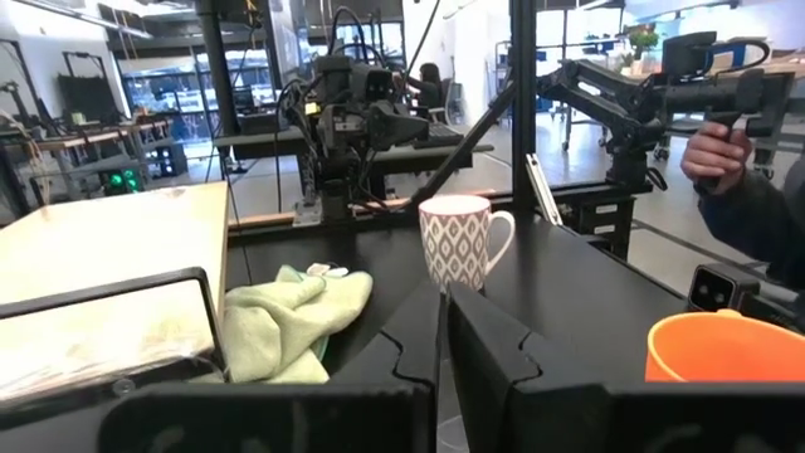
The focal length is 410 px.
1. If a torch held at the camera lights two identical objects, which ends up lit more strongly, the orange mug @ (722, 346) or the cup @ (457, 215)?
The orange mug
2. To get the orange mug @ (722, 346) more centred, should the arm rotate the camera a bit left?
No
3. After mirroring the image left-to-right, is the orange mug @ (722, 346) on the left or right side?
Left
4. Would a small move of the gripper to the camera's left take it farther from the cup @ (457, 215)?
Yes
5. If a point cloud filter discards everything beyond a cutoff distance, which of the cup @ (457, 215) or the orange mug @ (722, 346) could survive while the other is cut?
The orange mug
